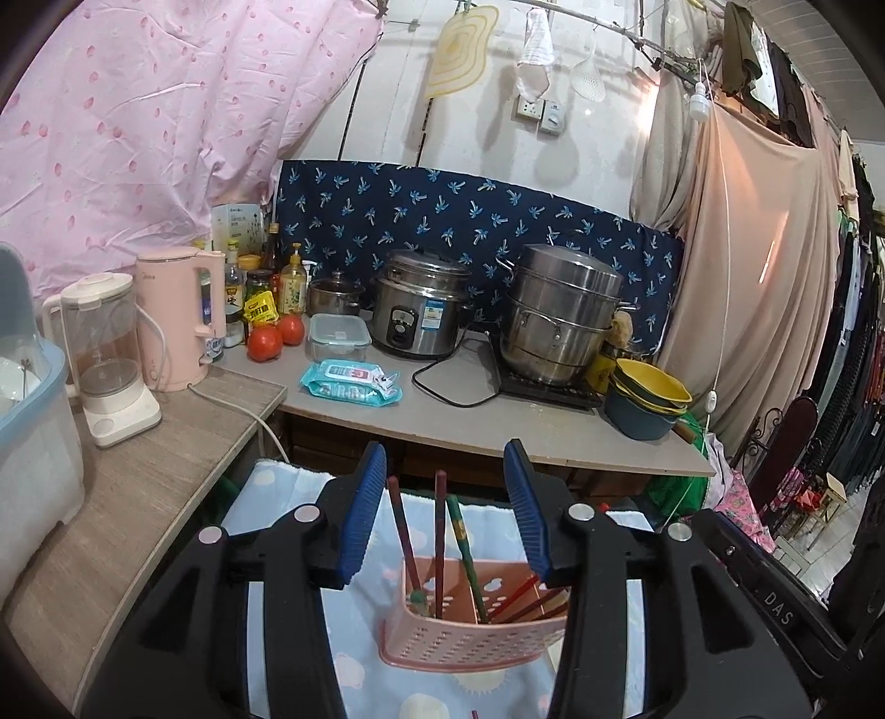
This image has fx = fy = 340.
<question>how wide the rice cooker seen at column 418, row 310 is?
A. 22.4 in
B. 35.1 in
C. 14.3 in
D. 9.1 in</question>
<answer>D</answer>
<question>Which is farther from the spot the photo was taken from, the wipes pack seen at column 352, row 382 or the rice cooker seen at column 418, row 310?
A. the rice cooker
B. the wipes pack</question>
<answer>A</answer>
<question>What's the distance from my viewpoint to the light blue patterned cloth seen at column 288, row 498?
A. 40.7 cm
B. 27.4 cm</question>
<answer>A</answer>
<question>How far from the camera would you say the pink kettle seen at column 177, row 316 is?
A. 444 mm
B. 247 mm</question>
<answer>A</answer>
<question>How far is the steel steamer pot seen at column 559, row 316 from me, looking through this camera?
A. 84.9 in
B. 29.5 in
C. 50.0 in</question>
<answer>B</answer>
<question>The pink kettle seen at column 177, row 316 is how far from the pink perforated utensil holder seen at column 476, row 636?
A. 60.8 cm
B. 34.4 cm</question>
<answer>A</answer>
